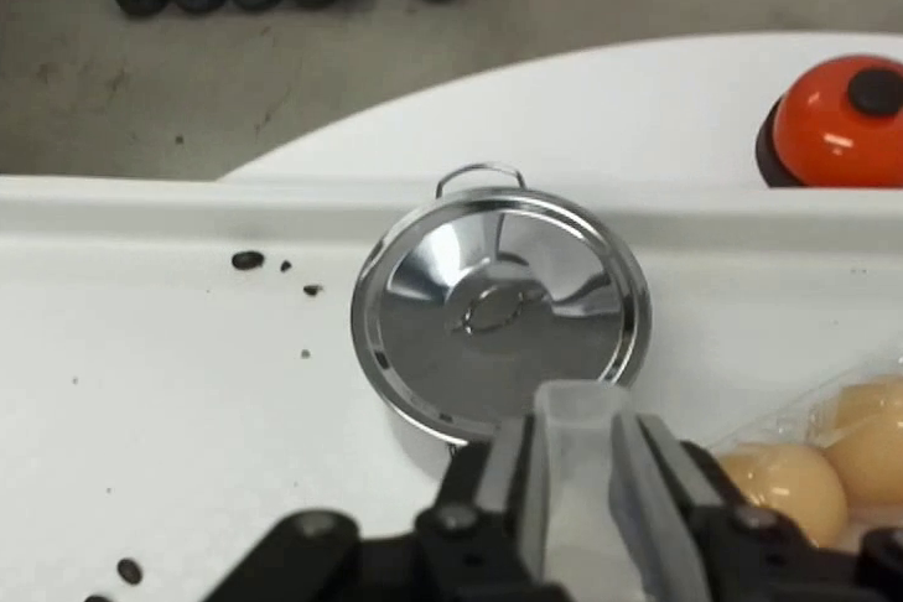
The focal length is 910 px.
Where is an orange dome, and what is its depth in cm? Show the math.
Pixel: (861, 124)
Edge pixels: (856, 187), (858, 54)
Size in the image = √((858 − 856)² + (187 − 54)²) = 133 px
True size ≈ 5.5 cm
Depth = focal length × true size ÷ size in the image = 910 × 5.5 ÷ 133 = 37.6 cm
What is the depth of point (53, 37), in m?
1.48
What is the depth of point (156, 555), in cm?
35.7
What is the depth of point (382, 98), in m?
1.37
